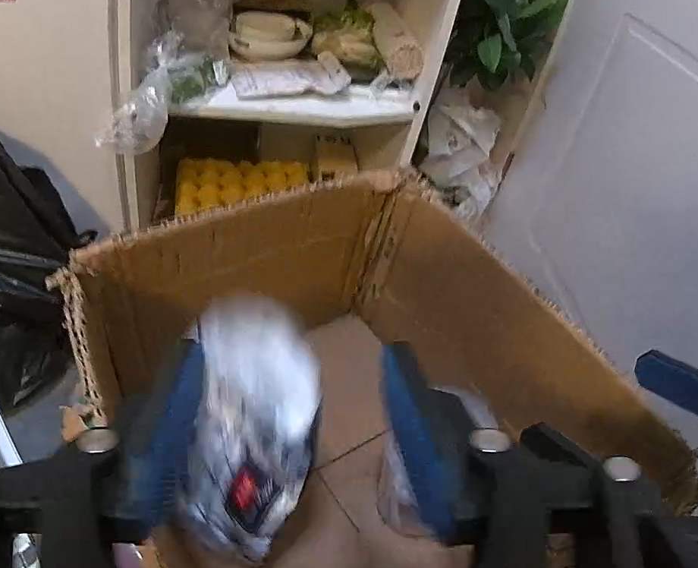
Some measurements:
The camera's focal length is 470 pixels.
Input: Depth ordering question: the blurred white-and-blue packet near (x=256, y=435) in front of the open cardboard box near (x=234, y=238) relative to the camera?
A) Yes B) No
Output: A
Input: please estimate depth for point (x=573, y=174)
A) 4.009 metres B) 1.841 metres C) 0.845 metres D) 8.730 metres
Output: C
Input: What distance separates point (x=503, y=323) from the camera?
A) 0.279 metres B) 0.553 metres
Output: A
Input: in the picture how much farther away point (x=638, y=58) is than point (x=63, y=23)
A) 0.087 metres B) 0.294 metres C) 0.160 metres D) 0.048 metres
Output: C
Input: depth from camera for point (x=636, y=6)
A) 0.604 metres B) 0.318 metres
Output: A
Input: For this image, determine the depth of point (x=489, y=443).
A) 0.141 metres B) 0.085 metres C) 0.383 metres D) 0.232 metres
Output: B
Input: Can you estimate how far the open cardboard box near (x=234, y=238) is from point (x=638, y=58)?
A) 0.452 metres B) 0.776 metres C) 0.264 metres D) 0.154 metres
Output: B
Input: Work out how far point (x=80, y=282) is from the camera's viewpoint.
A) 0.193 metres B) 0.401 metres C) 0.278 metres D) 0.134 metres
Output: A
